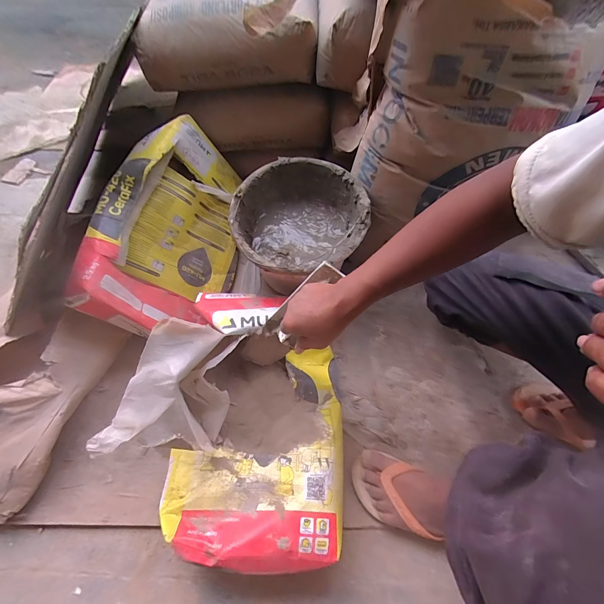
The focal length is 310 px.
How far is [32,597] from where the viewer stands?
18.56 inches

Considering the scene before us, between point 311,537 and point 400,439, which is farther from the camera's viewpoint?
point 400,439

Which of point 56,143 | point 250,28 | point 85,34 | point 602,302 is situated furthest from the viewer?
point 85,34

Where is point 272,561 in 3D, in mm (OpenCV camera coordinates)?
(-40, 346, 413)

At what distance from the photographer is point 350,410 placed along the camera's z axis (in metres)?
0.600

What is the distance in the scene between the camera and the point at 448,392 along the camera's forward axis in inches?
24.66

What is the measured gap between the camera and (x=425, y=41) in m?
0.432

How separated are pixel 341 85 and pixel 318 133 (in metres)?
0.122

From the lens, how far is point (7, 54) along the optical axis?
3.946 feet

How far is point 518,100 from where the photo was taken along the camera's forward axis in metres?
0.458

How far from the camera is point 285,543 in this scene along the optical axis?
0.416 metres

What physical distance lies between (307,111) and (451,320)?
0.559 metres

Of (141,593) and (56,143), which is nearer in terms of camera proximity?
(141,593)

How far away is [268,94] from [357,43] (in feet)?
0.699

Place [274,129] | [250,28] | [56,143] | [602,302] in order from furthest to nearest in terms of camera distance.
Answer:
[56,143] > [274,129] > [250,28] > [602,302]

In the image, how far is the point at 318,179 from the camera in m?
0.687

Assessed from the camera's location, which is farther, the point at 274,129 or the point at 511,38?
the point at 274,129

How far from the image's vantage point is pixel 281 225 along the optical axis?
697mm

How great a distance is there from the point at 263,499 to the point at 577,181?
1.675 ft

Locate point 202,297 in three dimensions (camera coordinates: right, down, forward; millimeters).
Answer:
(-193, -9, 600)

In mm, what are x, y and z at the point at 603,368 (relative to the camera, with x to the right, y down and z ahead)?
(186, 41, 191)

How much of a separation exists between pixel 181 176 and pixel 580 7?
735mm

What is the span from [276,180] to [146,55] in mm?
344
